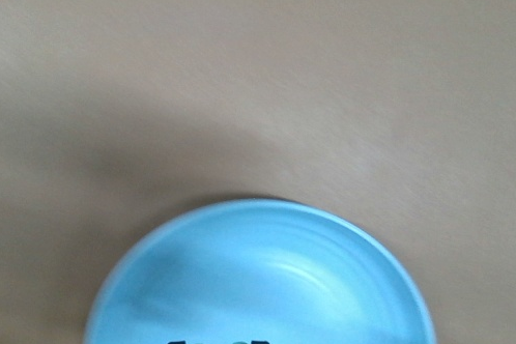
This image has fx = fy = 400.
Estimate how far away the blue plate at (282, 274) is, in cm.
21.8
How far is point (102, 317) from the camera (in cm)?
22.3
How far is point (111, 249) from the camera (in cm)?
23.8
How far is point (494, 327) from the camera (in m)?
0.247
